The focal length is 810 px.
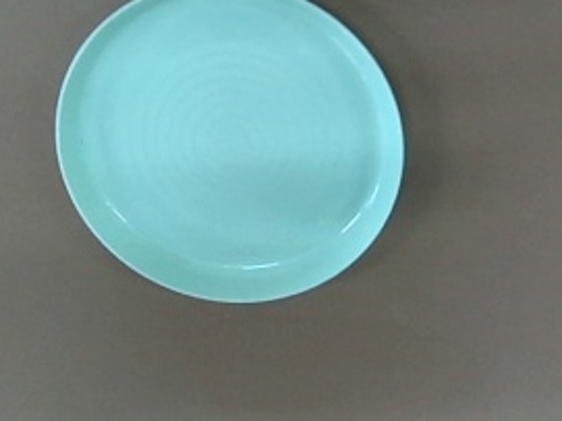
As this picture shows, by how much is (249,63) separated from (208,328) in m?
0.18

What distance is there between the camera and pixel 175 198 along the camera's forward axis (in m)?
0.47

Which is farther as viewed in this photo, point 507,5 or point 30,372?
point 30,372

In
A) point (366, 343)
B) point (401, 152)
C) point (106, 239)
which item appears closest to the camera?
point (401, 152)

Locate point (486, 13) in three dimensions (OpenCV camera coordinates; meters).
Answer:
(0.107, -0.103, 0.409)

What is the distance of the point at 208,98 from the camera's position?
44.1 cm

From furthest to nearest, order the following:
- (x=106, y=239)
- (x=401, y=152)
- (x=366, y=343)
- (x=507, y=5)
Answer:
1. (x=366, y=343)
2. (x=106, y=239)
3. (x=401, y=152)
4. (x=507, y=5)

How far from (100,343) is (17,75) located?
178 millimetres

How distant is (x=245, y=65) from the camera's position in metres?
0.43

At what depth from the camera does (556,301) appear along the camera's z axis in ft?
1.59

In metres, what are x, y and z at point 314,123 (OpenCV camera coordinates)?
(0.019, -0.048, 0.442)

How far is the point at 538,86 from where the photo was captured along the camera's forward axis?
0.42m

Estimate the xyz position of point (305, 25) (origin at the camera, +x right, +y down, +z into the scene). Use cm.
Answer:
(1.3, -9.6, 41.7)

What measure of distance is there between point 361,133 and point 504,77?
8.3 centimetres

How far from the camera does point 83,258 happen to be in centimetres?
49.6

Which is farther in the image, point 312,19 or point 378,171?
point 378,171

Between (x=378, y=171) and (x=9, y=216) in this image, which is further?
(x=9, y=216)

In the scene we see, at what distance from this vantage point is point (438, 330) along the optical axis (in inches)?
19.73

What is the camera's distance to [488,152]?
44.4 centimetres

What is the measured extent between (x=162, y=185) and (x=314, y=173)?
3.41 inches

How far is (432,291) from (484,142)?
0.10m

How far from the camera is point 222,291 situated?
488 millimetres

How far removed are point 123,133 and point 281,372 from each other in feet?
0.61
